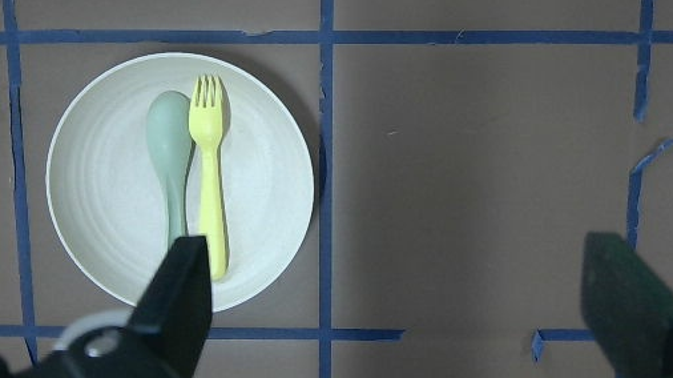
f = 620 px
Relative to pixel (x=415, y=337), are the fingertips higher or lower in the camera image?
Higher
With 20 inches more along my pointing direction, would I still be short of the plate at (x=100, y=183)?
No
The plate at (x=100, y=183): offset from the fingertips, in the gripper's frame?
Left 8.3 inches, then down 3.5 inches, then forward 11.9 inches
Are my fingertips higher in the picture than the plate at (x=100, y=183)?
No
